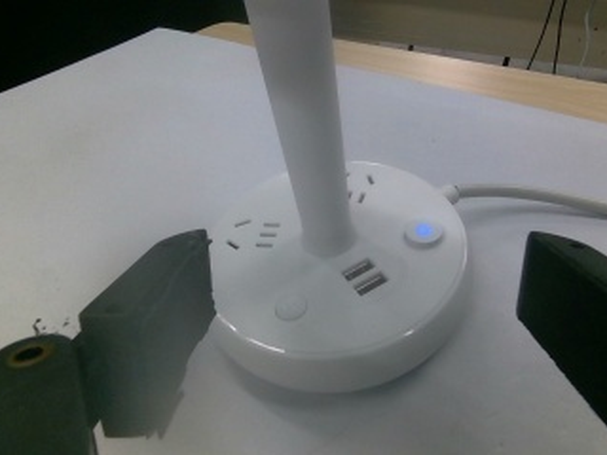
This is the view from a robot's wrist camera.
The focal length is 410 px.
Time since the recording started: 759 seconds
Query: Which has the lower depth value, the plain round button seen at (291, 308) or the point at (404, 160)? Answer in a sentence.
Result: Of the plain round button seen at (291, 308) and the point at (404, 160), the shallower in depth is the plain round button seen at (291, 308).
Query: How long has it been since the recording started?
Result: 759 seconds.
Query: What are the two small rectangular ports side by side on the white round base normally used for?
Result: Charging devices over USB.
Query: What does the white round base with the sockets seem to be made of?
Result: It seems to be made of smooth, glossy plastic.
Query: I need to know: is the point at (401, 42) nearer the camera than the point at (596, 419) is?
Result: no
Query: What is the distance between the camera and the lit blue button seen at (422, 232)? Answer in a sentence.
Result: Measured from the camera, the lit blue button seen at (422, 232) is 16.5 cm away.
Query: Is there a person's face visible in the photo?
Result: No, there isn't.
